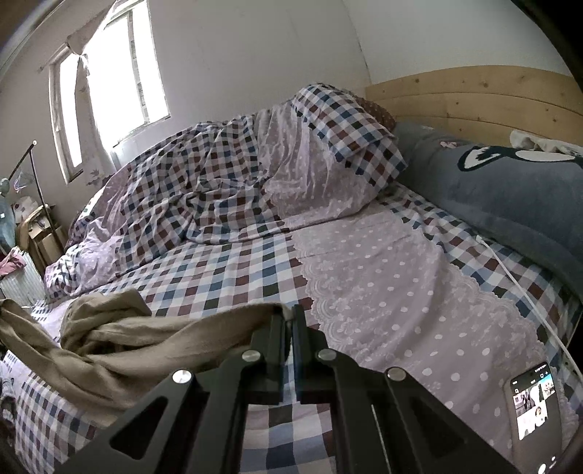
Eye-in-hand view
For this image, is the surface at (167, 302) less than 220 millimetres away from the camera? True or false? false
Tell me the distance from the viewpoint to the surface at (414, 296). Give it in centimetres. 25.3 centimetres.
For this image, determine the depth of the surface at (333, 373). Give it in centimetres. 7.0 centimetres.
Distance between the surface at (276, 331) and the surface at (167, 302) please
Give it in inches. About 13.5 inches, straight-line.
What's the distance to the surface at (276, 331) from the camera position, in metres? 0.098 metres from the camera.
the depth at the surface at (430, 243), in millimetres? 337 millimetres, roughly.
